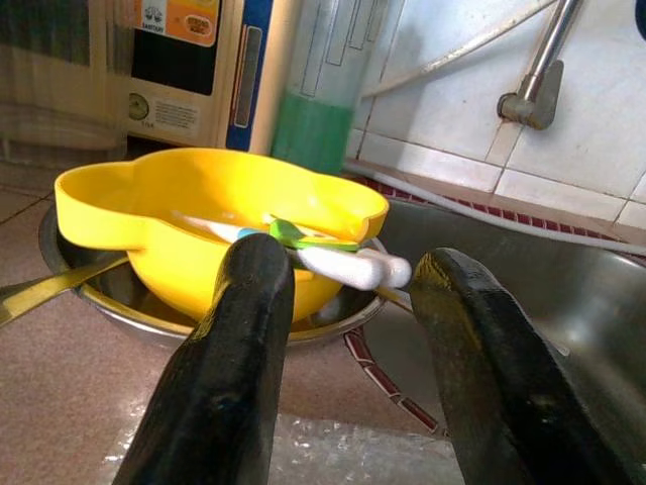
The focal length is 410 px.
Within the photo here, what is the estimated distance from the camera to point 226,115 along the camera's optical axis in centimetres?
30.9

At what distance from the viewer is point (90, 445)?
125 millimetres

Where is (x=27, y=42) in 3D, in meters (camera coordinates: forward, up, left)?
(0.229, 0.112, 0.168)

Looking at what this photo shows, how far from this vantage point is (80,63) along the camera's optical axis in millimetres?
248

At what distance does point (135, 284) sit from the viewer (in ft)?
0.578

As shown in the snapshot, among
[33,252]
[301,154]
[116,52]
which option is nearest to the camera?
[33,252]

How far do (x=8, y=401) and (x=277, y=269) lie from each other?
0.371ft

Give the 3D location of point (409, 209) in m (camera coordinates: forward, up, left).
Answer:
(0.453, 0.036, -0.090)

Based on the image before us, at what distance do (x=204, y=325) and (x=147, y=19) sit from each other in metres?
0.286

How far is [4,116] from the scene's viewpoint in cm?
23.9

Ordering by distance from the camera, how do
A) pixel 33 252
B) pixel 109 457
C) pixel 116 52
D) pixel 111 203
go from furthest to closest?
pixel 116 52 → pixel 33 252 → pixel 111 203 → pixel 109 457

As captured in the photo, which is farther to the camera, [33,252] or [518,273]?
[518,273]

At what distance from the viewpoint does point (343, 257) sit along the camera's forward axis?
0.101 metres

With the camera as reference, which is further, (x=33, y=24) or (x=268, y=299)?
(x=33, y=24)

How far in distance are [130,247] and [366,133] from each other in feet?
1.311

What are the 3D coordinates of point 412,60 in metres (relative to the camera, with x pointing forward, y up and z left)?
(0.469, 0.209, -0.097)

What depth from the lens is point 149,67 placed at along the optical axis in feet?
0.953

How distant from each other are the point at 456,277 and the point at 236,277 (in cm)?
4.5

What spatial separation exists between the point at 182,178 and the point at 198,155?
0.016 m

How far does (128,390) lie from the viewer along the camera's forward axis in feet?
0.474

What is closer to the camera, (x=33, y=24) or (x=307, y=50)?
(x=33, y=24)

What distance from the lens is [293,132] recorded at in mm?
317

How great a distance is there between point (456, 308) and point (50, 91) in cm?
27.4
